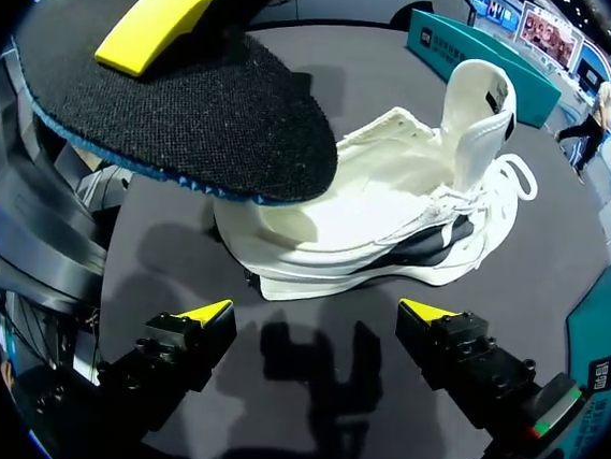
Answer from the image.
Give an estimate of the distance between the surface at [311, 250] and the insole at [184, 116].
It comes to 8.7 cm.
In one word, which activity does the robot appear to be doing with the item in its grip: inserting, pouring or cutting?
Inserting
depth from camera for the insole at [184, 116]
The insole at [184, 116] sits about 5.4 cm away.
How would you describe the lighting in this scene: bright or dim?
Bright, with visible shadows
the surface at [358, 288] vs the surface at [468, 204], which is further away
The surface at [358, 288] is deeper.
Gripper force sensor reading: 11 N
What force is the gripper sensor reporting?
11 N
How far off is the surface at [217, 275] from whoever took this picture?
I'd say 20.3 cm.
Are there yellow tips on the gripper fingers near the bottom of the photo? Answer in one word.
Yes
